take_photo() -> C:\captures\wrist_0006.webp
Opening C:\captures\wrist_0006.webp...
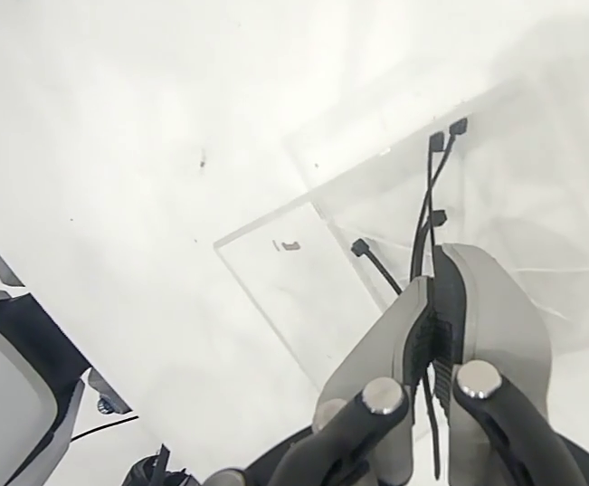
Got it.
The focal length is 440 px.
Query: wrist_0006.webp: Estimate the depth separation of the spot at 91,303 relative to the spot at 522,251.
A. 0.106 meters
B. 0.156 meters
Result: B. 0.156 meters
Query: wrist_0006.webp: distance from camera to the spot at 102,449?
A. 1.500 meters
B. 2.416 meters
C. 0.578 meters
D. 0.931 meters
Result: B. 2.416 meters
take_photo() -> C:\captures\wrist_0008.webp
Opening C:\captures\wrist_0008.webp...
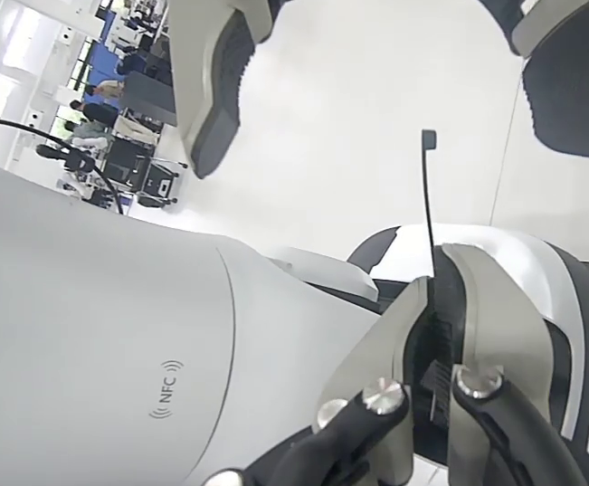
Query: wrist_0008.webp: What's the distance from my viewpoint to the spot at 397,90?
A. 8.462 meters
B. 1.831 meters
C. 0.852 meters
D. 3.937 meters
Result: B. 1.831 meters
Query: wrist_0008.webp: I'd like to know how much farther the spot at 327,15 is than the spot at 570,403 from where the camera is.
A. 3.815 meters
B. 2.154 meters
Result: B. 2.154 meters
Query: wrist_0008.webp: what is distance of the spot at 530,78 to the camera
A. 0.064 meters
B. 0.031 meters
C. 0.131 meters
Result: C. 0.131 meters
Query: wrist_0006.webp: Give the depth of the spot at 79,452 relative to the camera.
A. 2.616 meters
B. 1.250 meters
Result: A. 2.616 meters
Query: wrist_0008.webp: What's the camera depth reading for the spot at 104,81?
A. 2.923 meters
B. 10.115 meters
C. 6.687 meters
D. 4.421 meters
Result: D. 4.421 meters
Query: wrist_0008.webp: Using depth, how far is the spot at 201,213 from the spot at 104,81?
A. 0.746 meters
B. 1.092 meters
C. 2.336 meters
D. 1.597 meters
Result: D. 1.597 meters
